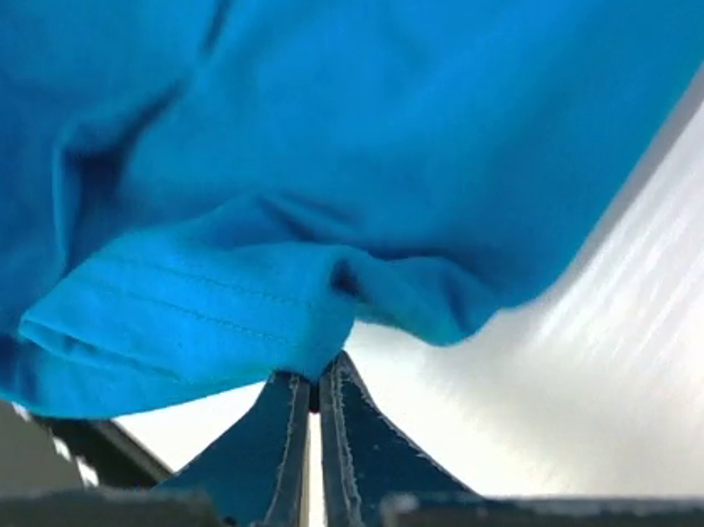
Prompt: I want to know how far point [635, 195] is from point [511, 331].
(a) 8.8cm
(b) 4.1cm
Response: b

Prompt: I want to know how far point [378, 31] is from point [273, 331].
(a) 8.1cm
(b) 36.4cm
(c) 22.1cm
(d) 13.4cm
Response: a

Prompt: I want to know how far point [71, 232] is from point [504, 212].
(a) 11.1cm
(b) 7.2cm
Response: a

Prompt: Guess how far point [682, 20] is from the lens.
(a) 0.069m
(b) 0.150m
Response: b

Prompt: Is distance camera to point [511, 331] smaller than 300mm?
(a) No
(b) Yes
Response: b

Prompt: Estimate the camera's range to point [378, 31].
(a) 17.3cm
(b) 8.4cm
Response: a

